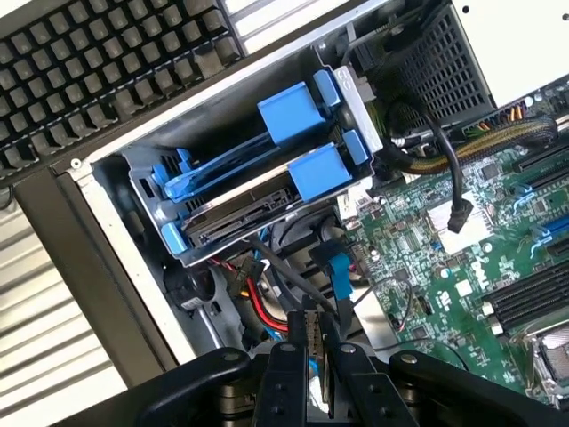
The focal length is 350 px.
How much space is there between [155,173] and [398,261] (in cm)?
21.9

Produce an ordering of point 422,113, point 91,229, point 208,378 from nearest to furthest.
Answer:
point 208,378
point 91,229
point 422,113

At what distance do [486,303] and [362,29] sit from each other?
9.94 inches

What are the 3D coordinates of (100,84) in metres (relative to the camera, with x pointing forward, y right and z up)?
(0.290, -0.154, 0.111)

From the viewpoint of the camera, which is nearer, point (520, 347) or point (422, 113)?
point (422, 113)

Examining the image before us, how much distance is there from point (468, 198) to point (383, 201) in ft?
0.24

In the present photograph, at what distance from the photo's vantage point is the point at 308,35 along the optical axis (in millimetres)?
152

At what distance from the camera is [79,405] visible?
0.38 meters

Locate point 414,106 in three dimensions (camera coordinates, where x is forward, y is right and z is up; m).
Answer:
(0.228, 0.086, 0.073)

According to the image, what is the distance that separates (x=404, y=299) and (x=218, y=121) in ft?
0.75

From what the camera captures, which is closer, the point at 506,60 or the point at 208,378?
the point at 208,378

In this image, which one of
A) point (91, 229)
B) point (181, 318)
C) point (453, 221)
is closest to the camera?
point (91, 229)

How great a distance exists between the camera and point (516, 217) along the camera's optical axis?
0.984ft

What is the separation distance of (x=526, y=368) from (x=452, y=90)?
28.5cm

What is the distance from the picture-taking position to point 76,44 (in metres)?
0.29

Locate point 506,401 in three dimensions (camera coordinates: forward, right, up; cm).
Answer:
(7.9, 5.1, -4.2)

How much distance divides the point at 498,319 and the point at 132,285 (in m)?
0.29

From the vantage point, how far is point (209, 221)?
184mm

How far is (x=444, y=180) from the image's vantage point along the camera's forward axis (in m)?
0.30

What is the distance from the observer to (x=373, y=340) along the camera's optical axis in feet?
1.08

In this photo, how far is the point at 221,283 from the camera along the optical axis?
238 mm

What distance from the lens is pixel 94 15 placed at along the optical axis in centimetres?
28.8

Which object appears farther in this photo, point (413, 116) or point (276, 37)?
point (276, 37)
